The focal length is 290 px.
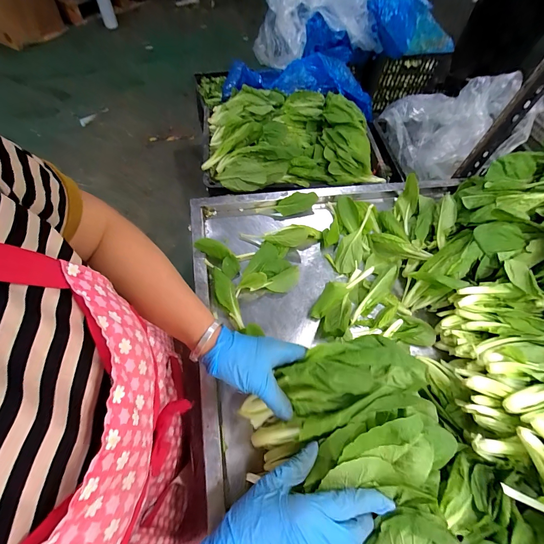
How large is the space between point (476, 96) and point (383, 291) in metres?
0.859

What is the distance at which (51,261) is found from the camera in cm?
19.7

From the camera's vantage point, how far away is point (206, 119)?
32.96 inches

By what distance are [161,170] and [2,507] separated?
1.929m

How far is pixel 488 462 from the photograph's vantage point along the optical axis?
0.338 m

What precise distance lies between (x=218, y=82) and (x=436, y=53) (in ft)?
3.693

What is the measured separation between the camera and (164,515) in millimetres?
378

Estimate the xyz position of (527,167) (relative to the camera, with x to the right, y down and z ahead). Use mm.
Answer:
(448, -183, 511)

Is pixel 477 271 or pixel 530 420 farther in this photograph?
pixel 477 271

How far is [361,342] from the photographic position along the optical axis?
34.3 centimetres

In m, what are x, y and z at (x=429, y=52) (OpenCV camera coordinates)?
(0.653, -0.907, 1.205)

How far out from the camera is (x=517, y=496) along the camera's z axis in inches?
12.10

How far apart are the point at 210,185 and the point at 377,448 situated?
64.2 cm

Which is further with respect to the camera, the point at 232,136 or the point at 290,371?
the point at 232,136

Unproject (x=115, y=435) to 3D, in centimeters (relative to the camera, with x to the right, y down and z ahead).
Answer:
(-9.3, 9.7, 17.3)

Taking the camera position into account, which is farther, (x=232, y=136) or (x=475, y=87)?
(x=475, y=87)

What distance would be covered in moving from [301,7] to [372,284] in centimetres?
130.5

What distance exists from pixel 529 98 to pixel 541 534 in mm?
621

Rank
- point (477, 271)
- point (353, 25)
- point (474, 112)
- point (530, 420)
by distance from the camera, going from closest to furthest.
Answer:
point (530, 420) → point (477, 271) → point (474, 112) → point (353, 25)

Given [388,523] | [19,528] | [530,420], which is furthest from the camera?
[530,420]

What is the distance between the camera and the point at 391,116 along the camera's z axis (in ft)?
3.147

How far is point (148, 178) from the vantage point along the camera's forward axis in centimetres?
183.8

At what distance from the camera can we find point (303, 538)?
23.4 cm
